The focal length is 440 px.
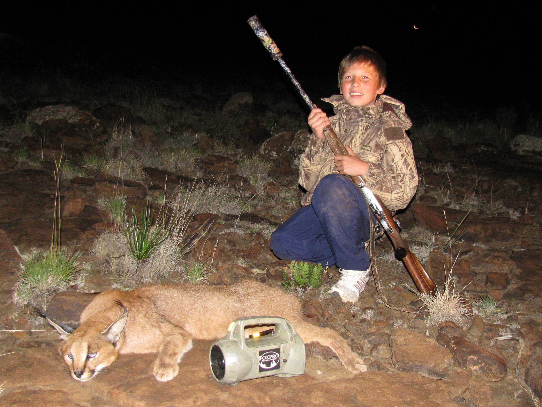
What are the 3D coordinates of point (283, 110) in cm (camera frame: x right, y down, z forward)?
(37, -272, 1305)

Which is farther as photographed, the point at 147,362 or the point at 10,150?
the point at 10,150

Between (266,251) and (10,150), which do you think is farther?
(10,150)

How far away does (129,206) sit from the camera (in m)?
5.14

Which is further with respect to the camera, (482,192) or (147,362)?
(482,192)

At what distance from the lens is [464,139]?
422 inches

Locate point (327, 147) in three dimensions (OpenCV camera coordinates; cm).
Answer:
(54, -53, 423)

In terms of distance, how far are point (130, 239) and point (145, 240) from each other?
0.57ft

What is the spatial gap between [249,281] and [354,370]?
1093 millimetres

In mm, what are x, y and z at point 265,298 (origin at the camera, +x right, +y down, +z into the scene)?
(-42, 734, 3405)

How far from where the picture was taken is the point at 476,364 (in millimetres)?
3011

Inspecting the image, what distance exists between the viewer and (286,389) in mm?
2749

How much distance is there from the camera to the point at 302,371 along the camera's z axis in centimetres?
277

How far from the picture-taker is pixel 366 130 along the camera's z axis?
13.3 ft

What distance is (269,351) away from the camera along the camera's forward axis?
265 centimetres

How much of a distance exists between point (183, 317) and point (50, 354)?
895mm

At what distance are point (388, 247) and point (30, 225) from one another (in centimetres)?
382

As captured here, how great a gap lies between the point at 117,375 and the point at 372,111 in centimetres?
291

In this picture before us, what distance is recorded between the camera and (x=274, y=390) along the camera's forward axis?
2.73 metres

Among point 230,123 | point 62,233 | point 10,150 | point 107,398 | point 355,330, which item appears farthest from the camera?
point 230,123

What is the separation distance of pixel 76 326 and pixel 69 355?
40 cm

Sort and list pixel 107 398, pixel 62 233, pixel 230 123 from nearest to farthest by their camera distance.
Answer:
pixel 107 398
pixel 62 233
pixel 230 123

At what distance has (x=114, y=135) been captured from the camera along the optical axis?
24.4 ft
